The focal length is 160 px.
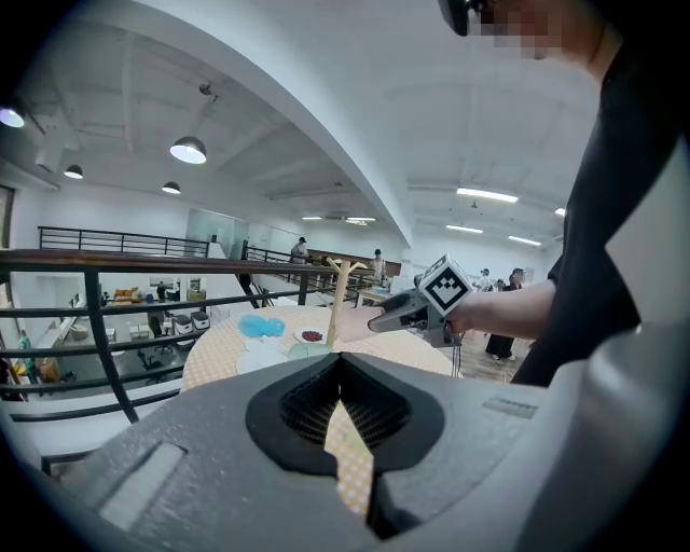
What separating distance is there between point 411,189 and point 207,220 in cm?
713.2

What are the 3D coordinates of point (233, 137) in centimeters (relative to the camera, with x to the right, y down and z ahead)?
(-263.5, -333.4, 285.8)

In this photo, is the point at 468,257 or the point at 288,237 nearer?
the point at 468,257

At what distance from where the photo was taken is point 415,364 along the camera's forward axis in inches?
21.62

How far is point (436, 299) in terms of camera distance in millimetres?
238

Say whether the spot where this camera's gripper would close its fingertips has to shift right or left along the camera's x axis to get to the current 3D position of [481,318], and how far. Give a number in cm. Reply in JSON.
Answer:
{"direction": "right", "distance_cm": 23.0}

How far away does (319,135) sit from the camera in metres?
1.177

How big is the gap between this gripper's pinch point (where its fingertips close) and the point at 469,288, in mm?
225

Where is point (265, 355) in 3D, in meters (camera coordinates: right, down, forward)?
(-0.237, 0.260, 0.456)

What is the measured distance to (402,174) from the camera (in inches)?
137.47

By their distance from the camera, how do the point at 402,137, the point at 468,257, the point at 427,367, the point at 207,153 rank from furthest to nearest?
the point at 468,257 → the point at 207,153 → the point at 402,137 → the point at 427,367

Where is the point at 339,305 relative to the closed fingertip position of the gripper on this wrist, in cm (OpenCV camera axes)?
(-1.3, 2.5, 27.5)

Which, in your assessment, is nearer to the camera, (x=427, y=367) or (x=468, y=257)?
(x=427, y=367)

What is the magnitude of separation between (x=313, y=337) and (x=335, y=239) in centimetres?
635.5

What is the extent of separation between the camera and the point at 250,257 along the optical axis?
638.0cm

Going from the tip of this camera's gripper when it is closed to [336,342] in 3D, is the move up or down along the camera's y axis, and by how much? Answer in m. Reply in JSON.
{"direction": "down", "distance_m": 0.238}

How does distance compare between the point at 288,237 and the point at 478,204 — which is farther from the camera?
the point at 288,237

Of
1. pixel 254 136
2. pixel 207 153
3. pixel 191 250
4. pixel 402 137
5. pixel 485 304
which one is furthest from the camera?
pixel 191 250

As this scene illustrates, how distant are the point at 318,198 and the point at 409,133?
4245 millimetres

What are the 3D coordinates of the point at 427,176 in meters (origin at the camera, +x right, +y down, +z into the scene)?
(2.199, -2.471, 3.511)

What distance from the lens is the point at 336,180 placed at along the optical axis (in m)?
4.743

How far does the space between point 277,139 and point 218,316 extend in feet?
16.314

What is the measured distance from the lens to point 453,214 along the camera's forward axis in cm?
493.3

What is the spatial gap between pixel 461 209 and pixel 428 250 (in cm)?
211.1

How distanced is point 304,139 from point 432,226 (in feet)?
18.465

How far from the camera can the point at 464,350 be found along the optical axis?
230.9cm

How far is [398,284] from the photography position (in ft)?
6.709
